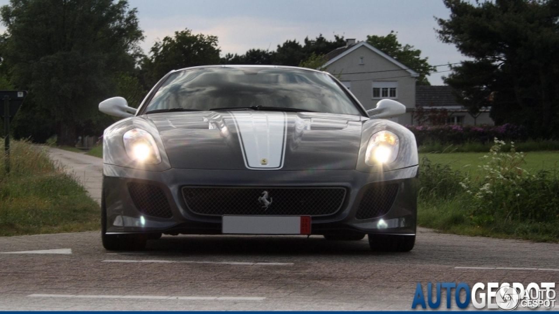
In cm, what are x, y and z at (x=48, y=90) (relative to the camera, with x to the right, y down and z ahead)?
(-1863, -537, 6894)

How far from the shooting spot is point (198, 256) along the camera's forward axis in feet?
19.6

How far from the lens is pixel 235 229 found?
5.59m

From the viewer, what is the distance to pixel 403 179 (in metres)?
5.89

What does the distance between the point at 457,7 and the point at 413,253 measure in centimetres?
4645

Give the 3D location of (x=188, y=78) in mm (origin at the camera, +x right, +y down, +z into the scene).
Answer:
(-780, -669, 7297)

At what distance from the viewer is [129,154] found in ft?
19.3

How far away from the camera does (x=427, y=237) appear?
323 inches

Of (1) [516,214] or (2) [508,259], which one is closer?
(2) [508,259]

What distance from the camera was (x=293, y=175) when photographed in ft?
18.4

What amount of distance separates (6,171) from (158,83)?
7.36m

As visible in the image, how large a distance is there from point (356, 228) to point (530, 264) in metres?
1.21

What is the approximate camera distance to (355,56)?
72.4m

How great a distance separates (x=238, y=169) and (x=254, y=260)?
0.63m

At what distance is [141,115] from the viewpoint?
266 inches

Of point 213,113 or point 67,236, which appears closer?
point 213,113

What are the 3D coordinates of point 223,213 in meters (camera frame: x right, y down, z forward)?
(-0.37, 0.37, 5.63)

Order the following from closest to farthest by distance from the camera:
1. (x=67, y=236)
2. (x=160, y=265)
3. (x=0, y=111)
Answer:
(x=160, y=265) → (x=67, y=236) → (x=0, y=111)

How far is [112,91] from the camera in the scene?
7025cm

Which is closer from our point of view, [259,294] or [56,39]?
[259,294]

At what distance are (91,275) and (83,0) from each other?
68696 millimetres

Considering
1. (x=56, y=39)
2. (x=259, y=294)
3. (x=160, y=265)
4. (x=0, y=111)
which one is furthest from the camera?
(x=56, y=39)

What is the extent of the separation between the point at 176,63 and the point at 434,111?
2259 centimetres
